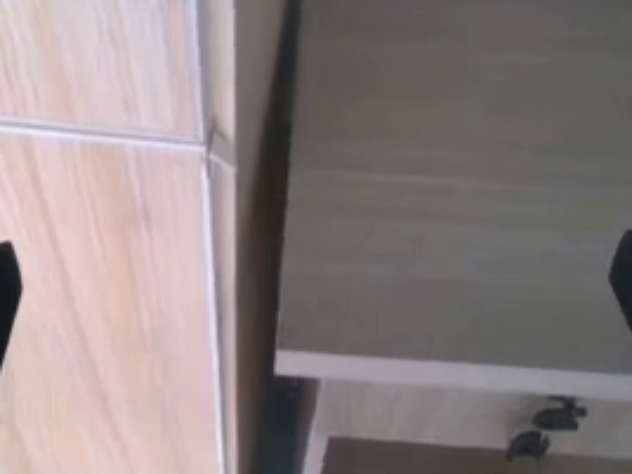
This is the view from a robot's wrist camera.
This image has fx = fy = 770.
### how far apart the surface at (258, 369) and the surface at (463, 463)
44.2 cm.

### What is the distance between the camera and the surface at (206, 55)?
32.9 cm.

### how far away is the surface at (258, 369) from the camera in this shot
67.7 cm.

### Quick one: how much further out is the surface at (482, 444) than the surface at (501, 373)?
10.7 cm.

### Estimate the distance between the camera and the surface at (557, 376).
43.4 cm.

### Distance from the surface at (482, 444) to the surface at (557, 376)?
12.7 cm.

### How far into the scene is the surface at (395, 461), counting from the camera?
101.5 cm.

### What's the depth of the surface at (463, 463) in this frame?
100.5 cm.

